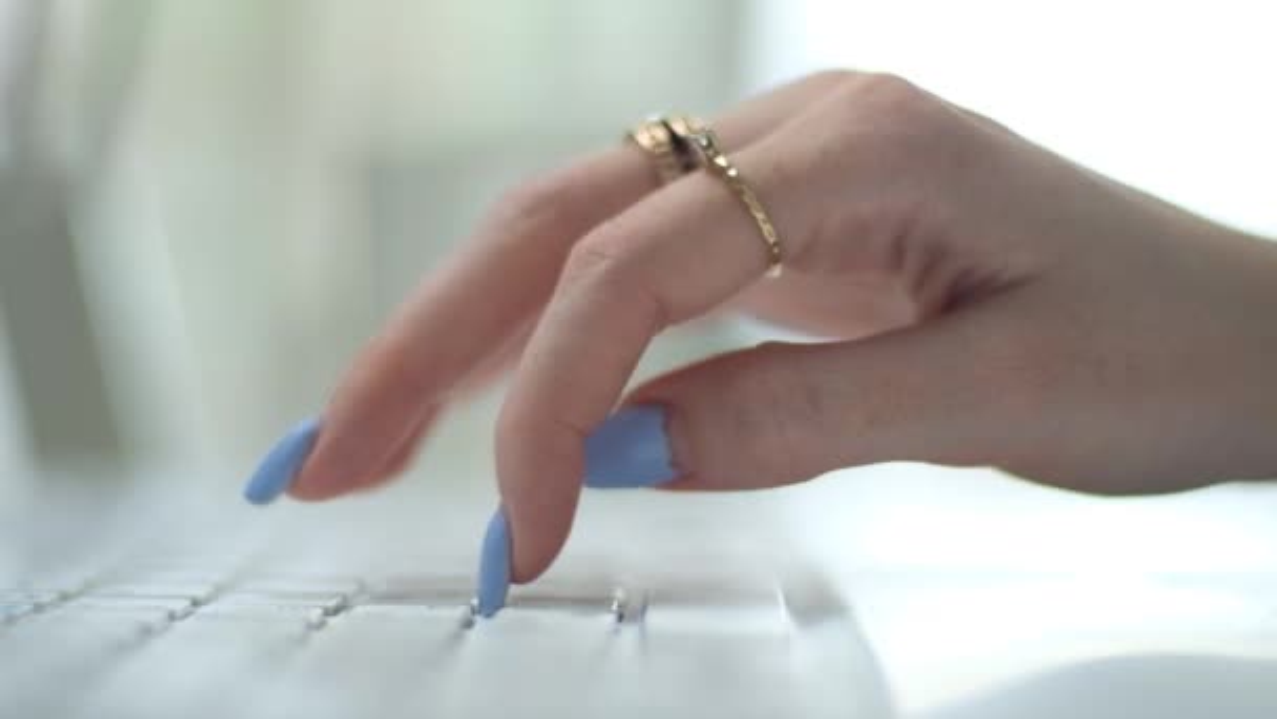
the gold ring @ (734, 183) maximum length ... 19 millimetres
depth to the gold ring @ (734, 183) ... 157 millimetres
